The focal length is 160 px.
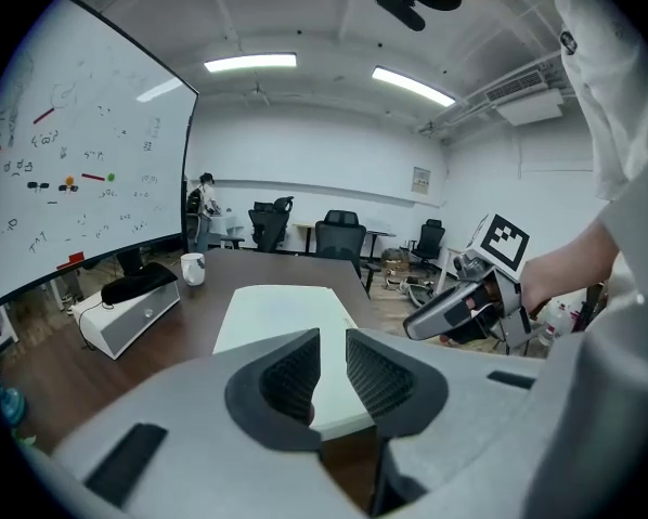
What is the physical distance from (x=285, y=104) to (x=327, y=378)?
3940 mm

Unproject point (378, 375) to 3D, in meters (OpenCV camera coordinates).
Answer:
(0.028, 0.062, 0.075)

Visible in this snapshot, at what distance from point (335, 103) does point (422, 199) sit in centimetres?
268.7

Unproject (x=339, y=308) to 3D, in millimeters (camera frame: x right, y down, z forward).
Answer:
(35, 110, 358)

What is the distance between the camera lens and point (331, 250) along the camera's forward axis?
5.247 feet

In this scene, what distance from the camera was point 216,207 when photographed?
254.4 cm

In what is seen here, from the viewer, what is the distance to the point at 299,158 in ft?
9.144

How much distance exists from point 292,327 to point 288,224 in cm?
310.7

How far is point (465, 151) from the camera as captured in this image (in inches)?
90.49

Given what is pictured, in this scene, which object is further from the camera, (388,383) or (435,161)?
(435,161)

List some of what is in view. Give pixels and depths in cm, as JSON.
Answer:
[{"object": "folder", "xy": [282, 308], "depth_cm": 32.8}]

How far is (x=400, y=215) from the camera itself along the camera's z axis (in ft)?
10.663

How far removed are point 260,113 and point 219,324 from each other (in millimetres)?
3809

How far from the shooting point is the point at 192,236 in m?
2.188

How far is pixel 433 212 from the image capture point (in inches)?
127.41

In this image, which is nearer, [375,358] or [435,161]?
[375,358]

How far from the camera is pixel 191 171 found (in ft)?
8.844

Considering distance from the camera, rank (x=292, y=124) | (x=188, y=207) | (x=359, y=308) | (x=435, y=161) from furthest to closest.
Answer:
(x=435, y=161) > (x=292, y=124) > (x=188, y=207) > (x=359, y=308)
